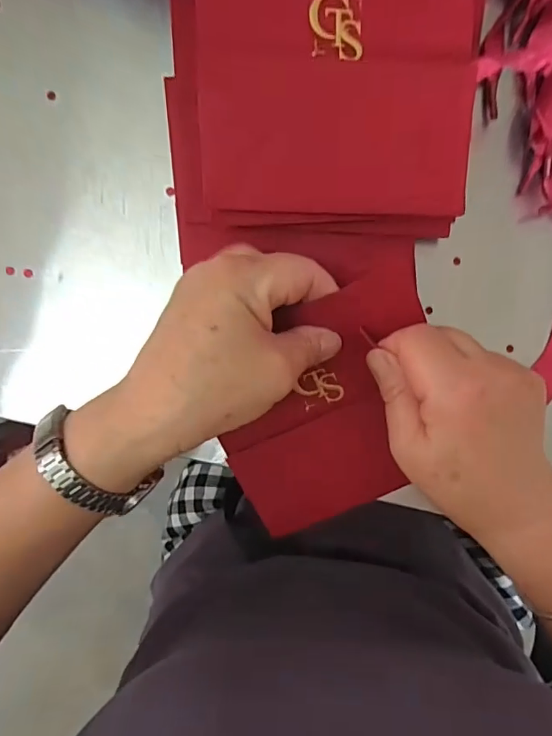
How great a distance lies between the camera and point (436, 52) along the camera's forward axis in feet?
0.806

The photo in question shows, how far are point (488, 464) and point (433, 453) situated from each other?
26mm

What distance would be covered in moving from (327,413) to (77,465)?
141mm

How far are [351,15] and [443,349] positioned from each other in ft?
0.579

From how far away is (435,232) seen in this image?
27.7 centimetres

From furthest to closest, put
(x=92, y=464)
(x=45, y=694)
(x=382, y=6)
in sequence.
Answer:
(x=45, y=694) → (x=382, y=6) → (x=92, y=464)

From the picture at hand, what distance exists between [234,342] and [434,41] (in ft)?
0.626

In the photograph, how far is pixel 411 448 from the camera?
0.218 m

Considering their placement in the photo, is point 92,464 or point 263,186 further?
point 263,186

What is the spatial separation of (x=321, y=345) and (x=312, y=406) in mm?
49

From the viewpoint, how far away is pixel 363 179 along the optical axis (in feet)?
0.892

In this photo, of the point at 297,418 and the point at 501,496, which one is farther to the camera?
the point at 297,418

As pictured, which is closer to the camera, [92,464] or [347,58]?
[92,464]

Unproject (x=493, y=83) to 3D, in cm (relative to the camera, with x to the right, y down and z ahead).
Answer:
(13.2, -16.8, 28.2)

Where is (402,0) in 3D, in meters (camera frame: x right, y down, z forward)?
(0.066, -0.184, 0.246)

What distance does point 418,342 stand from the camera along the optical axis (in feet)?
0.710

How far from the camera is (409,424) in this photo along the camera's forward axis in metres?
0.222

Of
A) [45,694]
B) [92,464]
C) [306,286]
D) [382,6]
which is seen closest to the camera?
[92,464]

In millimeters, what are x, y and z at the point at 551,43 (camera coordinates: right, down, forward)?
(161, -186, 271)

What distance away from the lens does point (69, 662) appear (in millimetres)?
387

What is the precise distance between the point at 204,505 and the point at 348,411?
22.4cm

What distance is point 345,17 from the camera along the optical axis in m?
0.248

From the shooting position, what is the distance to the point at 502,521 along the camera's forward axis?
21.3 cm
